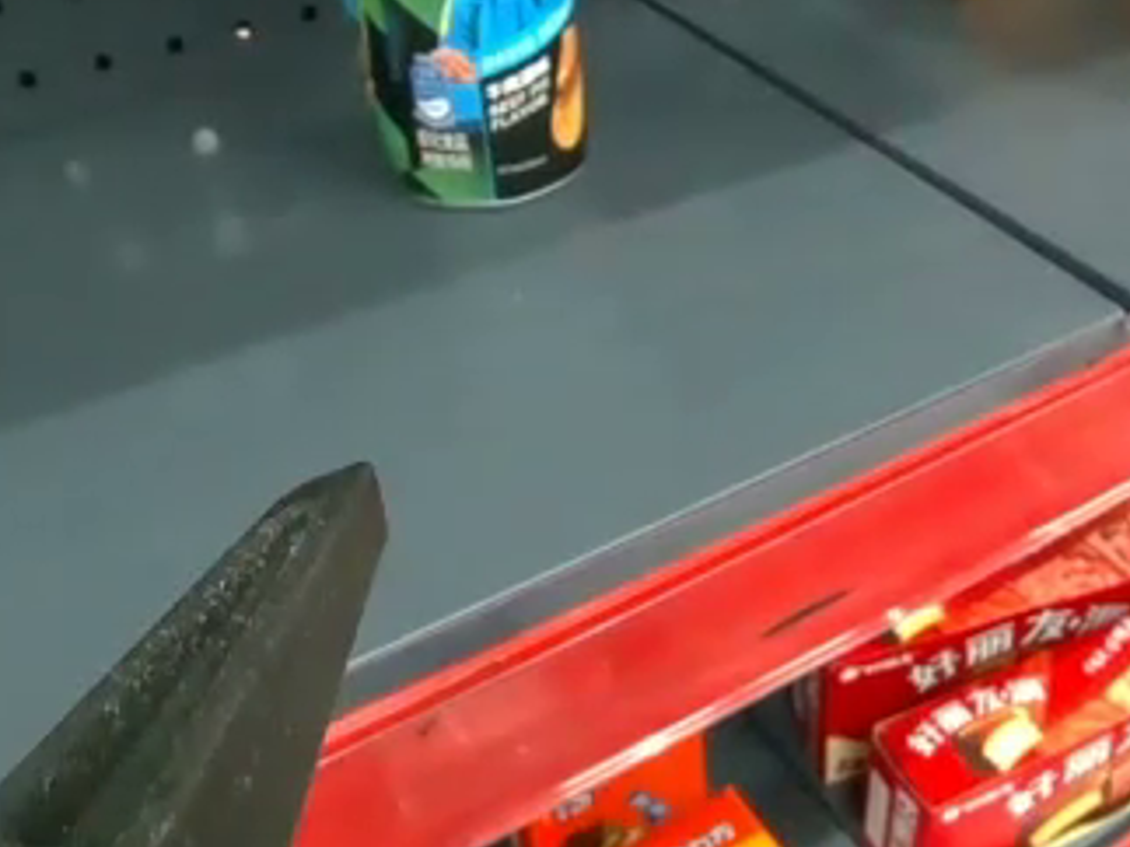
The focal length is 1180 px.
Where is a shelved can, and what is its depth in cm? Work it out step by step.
Pixel: (460, 1)
Edges: (365, 74), (578, 62)
Size in the image = √((578 - 365)² + (74 - 62)²) = 213 px
Physical size ≈ 6.1 cm
Depth = focal length × physical size / size in the image = 1180 × 6.1 / 213 = 33.8 cm
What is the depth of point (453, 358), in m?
0.31
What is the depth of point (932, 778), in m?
0.57
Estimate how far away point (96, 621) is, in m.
0.25
